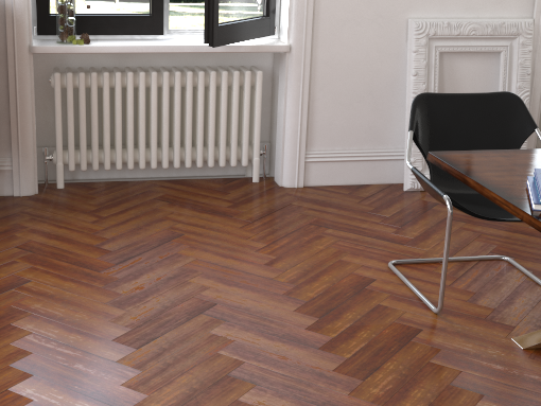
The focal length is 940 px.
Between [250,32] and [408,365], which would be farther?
[250,32]

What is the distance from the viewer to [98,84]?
5.72 metres

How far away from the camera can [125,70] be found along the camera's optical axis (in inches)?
228

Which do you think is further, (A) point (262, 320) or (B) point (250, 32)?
(B) point (250, 32)

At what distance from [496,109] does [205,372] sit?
2.01 metres

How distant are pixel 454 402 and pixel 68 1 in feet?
10.8

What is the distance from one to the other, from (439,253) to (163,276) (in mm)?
1465

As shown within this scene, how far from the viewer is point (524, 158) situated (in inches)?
152

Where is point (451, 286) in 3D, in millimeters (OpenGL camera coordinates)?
(852, -397, -4516)

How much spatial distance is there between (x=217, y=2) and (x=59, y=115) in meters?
1.20

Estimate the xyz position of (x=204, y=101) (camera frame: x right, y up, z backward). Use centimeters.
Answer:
(-42, 63, -586)

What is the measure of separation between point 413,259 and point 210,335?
136 cm

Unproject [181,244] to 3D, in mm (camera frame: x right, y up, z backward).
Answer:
(-466, -217, -4914)

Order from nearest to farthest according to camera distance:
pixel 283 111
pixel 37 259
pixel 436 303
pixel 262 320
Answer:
pixel 262 320 → pixel 436 303 → pixel 37 259 → pixel 283 111

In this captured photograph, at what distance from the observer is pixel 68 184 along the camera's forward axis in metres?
5.87

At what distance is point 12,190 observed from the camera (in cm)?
559

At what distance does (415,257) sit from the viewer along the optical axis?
489cm

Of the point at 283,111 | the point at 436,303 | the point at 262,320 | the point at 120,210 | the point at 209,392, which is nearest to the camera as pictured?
the point at 209,392

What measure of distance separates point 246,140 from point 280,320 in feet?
7.06

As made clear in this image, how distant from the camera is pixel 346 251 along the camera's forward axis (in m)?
4.92

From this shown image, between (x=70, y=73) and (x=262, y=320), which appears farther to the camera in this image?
(x=70, y=73)

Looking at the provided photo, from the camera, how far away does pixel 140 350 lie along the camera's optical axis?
3.71 metres

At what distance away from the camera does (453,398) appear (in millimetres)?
3475
